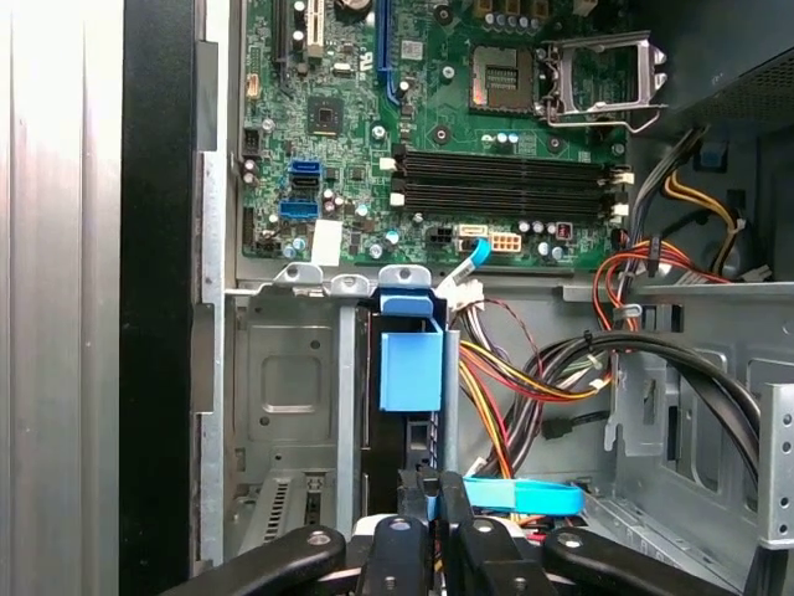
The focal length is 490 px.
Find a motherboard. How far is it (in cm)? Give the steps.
Location: (401, 142)
Edges: (241, 135), (625, 135)
Apparent size = 625 - 241 = 384 px
Actual size ≈ 24.7 cm
Depth = focal length * actual size / apparent size = 490 * 24.7 / 384 = 31.5 cm
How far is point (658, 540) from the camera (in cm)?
26.0
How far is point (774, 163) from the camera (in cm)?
33.7
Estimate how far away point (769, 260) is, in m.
0.339
